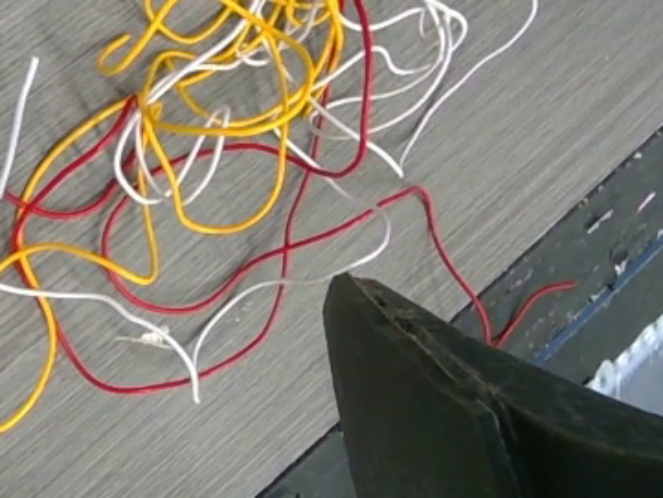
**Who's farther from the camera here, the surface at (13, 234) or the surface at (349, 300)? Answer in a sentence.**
Between the surface at (13, 234) and the surface at (349, 300), the one lying at greater depth is the surface at (13, 234).

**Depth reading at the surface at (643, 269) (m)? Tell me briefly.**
The surface at (643, 269) is at a depth of 0.452 m.

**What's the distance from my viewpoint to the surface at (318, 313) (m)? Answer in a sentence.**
Relative to the camera, the surface at (318, 313) sits at a depth of 0.326 m.

